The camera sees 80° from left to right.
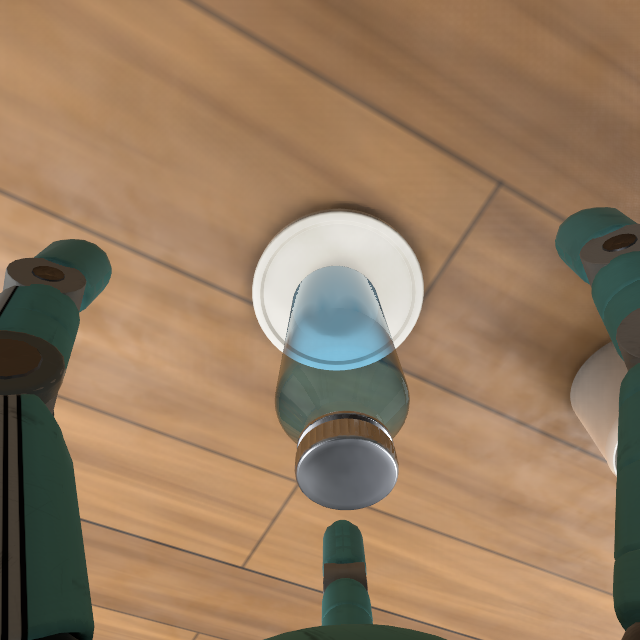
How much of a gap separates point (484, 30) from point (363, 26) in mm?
57

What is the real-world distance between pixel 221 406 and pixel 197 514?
0.402 feet

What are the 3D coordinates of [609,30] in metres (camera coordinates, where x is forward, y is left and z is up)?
(0.180, -0.137, 0.137)

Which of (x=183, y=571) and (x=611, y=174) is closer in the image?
(x=611, y=174)

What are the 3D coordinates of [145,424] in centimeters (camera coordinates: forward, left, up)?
(28.7, 13.2, -7.9)

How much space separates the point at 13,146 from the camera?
204 millimetres

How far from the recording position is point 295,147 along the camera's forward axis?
203 millimetres

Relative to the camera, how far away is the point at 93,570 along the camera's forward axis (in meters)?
0.368

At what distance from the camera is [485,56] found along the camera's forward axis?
18.5cm

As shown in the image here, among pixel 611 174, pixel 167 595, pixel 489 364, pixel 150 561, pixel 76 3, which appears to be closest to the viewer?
pixel 76 3

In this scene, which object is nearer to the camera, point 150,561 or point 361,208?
point 361,208

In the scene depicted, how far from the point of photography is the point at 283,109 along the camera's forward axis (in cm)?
19.5

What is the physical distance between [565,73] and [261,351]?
22.6cm

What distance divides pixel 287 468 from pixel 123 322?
0.166 meters

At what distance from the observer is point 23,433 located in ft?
0.228

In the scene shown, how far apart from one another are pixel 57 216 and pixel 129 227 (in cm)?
4.1

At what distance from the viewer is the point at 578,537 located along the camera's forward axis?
34.1cm

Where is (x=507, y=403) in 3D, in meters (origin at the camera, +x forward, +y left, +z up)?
(0.276, -0.136, -0.060)

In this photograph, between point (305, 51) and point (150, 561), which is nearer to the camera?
point (305, 51)

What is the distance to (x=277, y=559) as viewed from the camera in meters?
0.358

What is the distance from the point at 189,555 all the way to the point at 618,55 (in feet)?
1.545

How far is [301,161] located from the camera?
8.11 inches

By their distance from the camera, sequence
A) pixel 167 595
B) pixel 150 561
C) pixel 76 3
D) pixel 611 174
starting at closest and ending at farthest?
1. pixel 76 3
2. pixel 611 174
3. pixel 150 561
4. pixel 167 595
